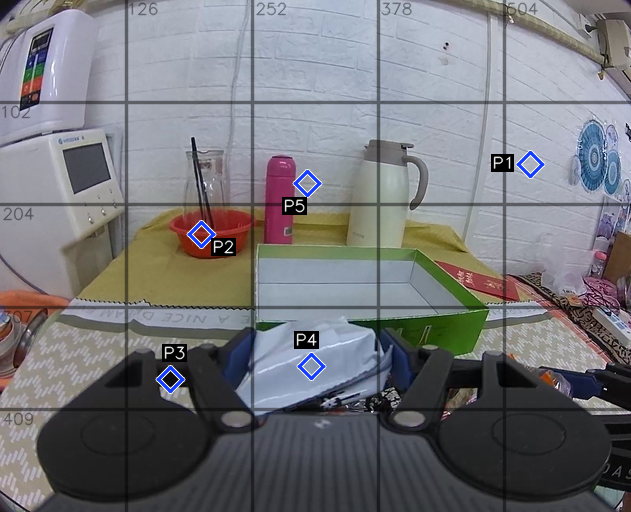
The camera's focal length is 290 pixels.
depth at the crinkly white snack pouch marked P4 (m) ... 0.117
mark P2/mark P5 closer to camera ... mark P2
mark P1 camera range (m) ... 0.741
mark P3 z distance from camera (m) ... 0.084
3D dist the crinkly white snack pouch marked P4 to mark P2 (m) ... 0.437
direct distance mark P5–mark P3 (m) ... 0.633
